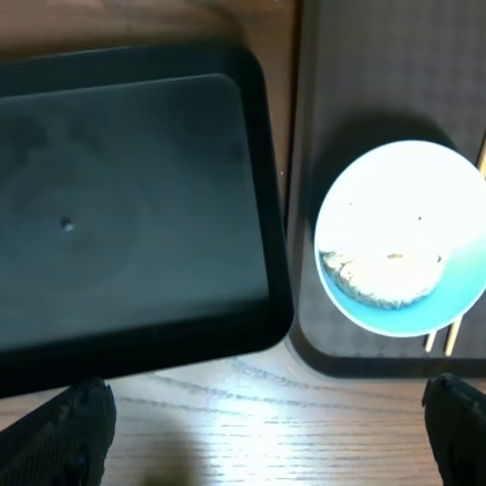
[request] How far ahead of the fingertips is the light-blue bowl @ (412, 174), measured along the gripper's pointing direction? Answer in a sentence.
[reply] The fingertips would come level with the light-blue bowl @ (412, 174) after a forward move of 20.6 cm.
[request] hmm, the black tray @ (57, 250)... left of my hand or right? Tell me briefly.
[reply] Measured against the claw, the black tray @ (57, 250) lies left.
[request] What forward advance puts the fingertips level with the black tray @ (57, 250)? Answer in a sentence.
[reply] In the gripper's forward direction, the gap from the tips to the black tray @ (57, 250) measures 18.5 cm.
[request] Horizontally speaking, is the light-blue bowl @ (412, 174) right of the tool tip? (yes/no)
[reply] yes
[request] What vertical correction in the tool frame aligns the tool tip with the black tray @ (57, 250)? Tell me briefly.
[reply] Go 5.8 cm down.
